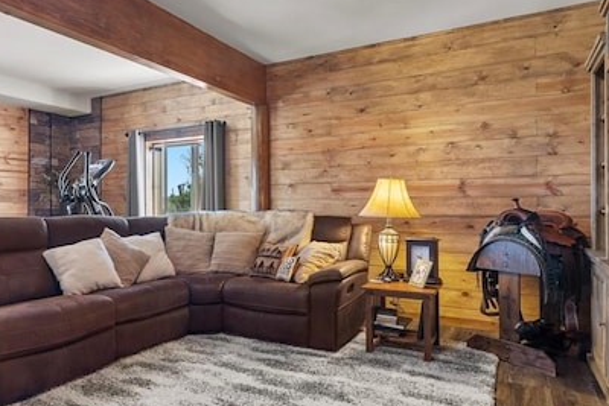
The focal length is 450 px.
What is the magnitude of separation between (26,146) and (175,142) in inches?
81.9

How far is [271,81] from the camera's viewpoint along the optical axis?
481cm

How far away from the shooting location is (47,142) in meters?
5.90

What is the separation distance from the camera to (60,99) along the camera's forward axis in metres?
5.52

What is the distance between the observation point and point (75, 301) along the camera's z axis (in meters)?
2.50

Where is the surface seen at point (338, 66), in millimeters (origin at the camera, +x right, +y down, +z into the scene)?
(310, -1335, 4497)

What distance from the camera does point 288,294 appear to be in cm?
318

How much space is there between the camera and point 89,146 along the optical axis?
19.7ft

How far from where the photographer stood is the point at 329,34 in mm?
4080

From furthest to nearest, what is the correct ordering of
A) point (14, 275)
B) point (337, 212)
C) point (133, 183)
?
point (133, 183) > point (337, 212) > point (14, 275)

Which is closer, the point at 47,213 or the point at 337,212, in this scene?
the point at 337,212

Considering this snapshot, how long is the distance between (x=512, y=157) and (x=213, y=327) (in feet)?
8.99

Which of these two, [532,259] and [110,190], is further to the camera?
[110,190]

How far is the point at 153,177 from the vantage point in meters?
5.73

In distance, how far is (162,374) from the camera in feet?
8.40

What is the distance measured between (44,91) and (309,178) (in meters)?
3.55

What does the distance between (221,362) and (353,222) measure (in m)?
2.04

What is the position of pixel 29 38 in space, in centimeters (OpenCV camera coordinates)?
(-246, -147, 380)

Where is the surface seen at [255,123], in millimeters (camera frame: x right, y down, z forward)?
(-545, -836, 4751)

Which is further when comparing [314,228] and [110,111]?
[110,111]

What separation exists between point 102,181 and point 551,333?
5.39m

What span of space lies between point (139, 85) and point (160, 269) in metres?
3.03

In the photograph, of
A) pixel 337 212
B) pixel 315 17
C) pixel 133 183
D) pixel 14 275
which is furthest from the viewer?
pixel 133 183
